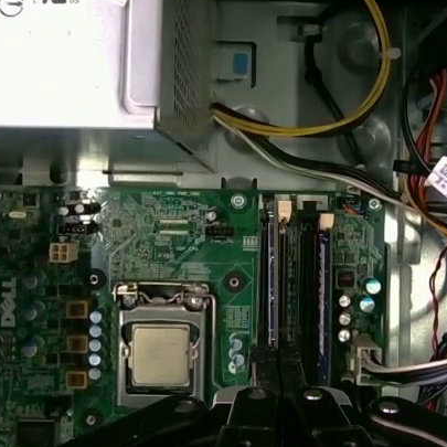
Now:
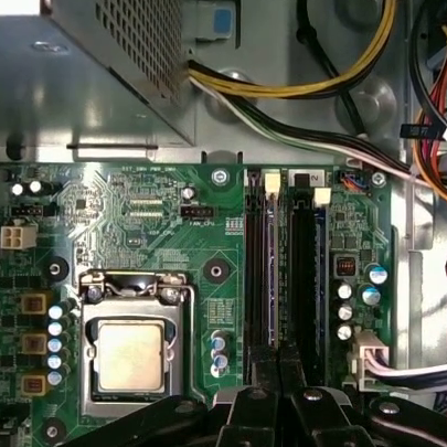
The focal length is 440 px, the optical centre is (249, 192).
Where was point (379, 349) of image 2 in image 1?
[373, 350]
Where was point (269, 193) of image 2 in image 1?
[282, 217]
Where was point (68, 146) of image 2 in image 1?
[104, 171]
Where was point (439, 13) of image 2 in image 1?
[427, 70]
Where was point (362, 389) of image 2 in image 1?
[359, 383]
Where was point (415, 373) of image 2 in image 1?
[403, 370]
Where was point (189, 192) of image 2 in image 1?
[213, 215]
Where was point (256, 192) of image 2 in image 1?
[270, 215]
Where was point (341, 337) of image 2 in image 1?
[341, 339]
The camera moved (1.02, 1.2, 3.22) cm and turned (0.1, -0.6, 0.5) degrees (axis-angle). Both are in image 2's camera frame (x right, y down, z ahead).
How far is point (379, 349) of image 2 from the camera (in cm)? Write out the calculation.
In image 1: (373, 350)
Lens distortion: small
Without the rotation = (373, 350) rotated by (-0.1, 0.6, -0.5) degrees = (379, 350)
Shift in y = 350 - 349 = 1 px, too small to triangulate
Depth: about 17.8 cm
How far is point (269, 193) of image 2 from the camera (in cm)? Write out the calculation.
In image 1: (282, 217)
Lens distortion: small
Without the rotation = (282, 217) rotated by (-0.1, 0.6, -0.5) degrees = (287, 217)
Shift in y = 217 - 193 = 24 px
Pixels from centre = 217 - 192 = 25 px
Depth = (focal length * move down - pixels from centre * move ahead) / shift = (440 * 1.2 - 25 * 3.22) / 24 = (528 - 80.5) / 24 = 447.5 / 24 = 18.6 cm
